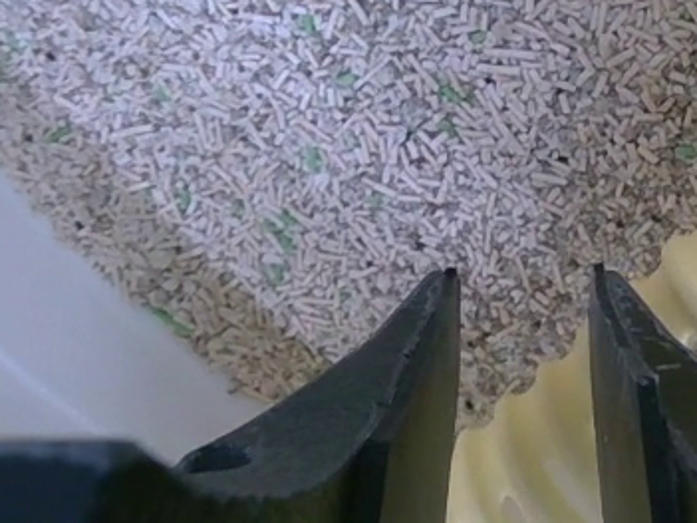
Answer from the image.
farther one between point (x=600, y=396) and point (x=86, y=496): point (x=600, y=396)
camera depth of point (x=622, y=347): 0.105 metres
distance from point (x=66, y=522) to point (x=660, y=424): 0.061 metres
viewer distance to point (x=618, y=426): 0.099 metres
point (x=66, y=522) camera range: 0.036 metres
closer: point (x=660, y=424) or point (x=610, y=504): point (x=660, y=424)
